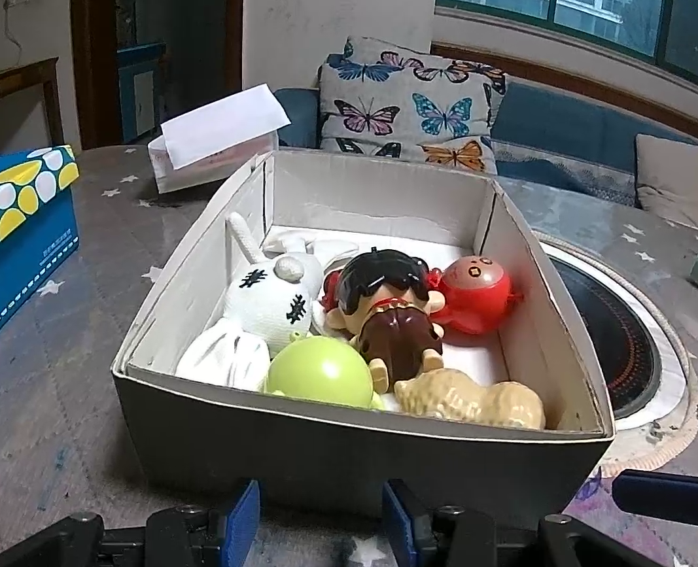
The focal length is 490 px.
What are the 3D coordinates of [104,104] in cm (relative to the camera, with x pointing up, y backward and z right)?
(100.3, -222.4, -125.3)

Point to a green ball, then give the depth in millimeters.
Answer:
(320, 373), 207 millimeters

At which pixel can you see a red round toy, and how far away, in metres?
(477, 295), 0.286 metres

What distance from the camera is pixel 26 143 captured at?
7.131ft

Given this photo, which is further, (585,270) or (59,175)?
(585,270)

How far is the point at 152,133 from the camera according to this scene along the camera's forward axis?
10.797 ft

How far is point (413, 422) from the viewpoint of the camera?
15.6 centimetres

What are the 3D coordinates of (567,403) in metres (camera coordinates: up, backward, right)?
(-0.050, -0.197, 0.098)

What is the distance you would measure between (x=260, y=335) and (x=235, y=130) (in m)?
0.29

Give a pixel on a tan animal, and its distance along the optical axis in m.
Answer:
(470, 403), 0.209 m

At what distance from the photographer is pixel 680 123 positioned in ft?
6.70

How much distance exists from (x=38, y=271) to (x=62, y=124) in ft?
7.74

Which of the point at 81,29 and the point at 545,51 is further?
the point at 545,51

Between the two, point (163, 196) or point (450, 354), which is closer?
point (450, 354)

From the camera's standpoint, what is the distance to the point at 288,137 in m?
1.36

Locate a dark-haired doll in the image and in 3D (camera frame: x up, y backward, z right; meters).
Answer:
(388, 311), at (-0.014, -0.245, 0.020)

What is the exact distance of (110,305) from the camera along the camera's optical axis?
1.047 ft

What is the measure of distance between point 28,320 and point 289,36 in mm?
1961

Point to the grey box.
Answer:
(359, 455)

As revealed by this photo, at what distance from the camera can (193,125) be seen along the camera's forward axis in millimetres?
467

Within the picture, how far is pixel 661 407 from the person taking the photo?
0.28 meters

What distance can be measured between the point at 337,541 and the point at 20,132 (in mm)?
2818
